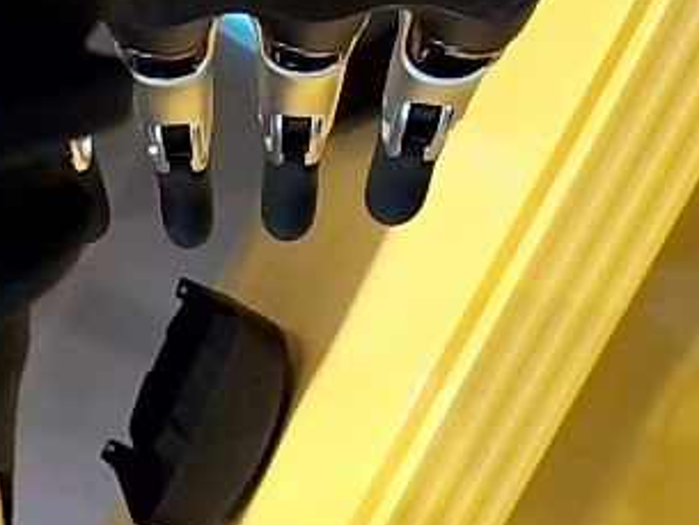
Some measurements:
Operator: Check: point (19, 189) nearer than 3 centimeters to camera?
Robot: no
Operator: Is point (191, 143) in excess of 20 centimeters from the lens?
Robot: no
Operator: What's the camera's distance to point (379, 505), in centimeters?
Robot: 21.4
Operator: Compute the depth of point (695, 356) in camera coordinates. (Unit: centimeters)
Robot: 50.7
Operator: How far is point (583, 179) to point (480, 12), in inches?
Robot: 4.9
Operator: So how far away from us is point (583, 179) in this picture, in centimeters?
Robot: 21.1
